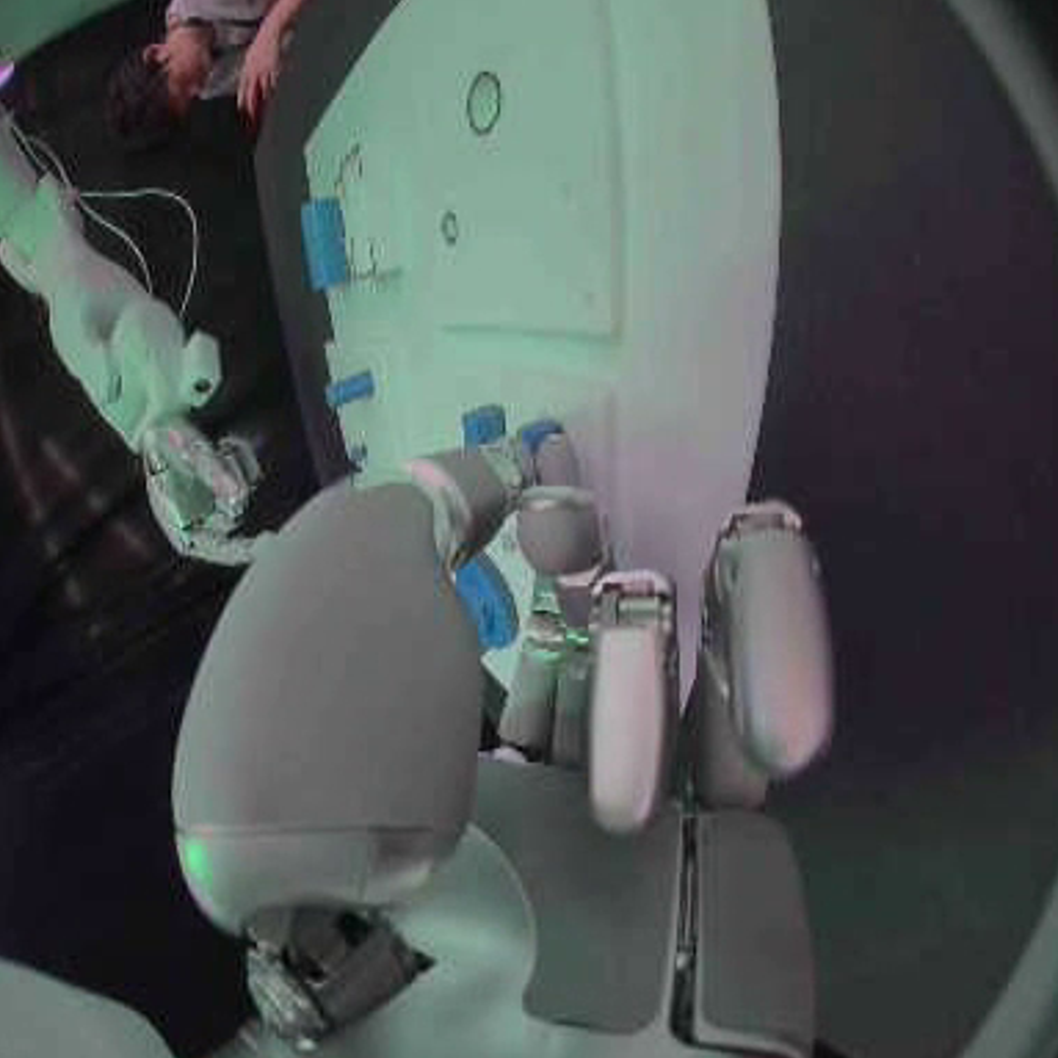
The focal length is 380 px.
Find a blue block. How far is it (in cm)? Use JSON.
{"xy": [324, 222], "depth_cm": 23.7}
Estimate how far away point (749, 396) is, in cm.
9.0
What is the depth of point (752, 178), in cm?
6.6
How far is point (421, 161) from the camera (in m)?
0.15
